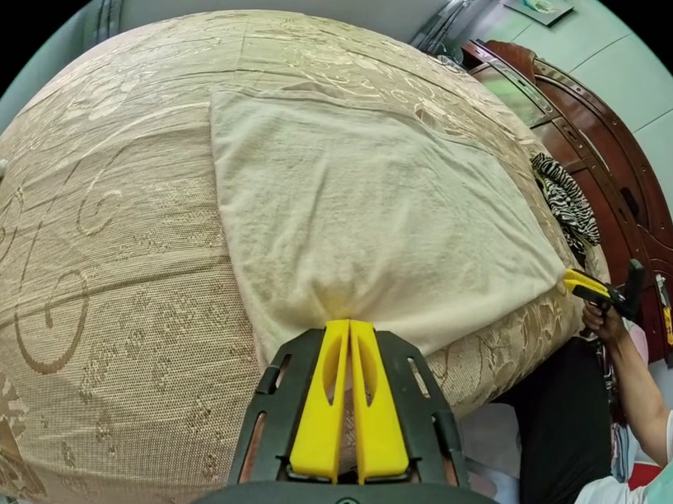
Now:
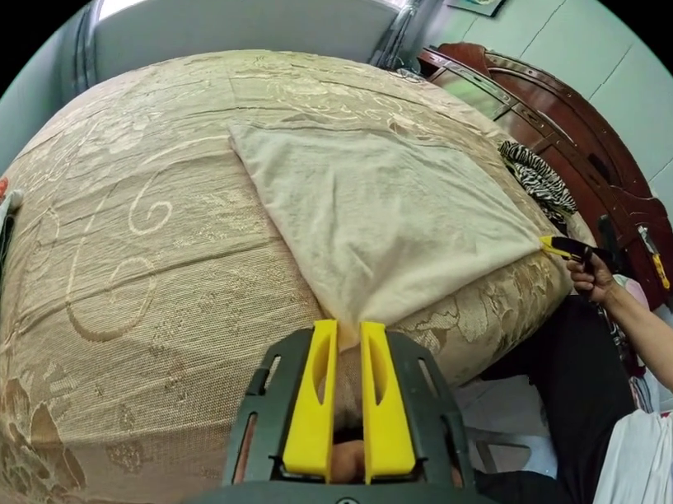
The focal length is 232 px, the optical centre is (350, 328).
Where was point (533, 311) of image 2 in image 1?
[533, 359]
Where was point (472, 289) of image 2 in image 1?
[471, 339]
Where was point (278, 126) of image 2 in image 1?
[276, 95]
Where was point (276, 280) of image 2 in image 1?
[216, 322]
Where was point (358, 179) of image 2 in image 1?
[358, 175]
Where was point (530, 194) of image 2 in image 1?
[555, 216]
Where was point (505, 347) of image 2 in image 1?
[493, 397]
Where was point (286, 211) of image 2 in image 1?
[243, 218]
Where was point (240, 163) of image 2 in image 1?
[210, 142]
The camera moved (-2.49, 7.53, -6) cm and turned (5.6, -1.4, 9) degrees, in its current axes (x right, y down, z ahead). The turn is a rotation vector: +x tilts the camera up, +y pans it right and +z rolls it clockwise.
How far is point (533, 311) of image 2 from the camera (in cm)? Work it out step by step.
In image 1: (533, 359)
Lens distortion: too large to triangulate
Estimated depth: about 41.1 cm
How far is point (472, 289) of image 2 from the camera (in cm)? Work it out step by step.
In image 1: (471, 339)
Lens distortion: too large to triangulate
Estimated depth: about 32.4 cm
